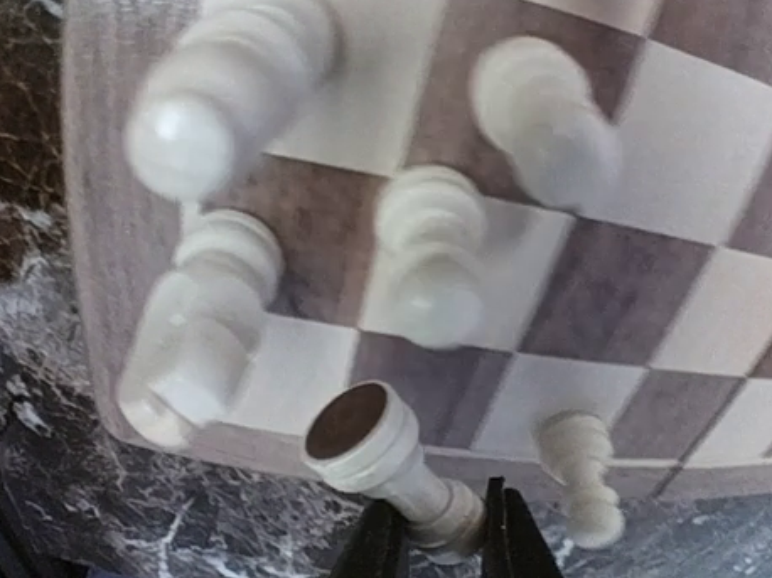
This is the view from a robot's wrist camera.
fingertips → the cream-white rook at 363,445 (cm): 3.4
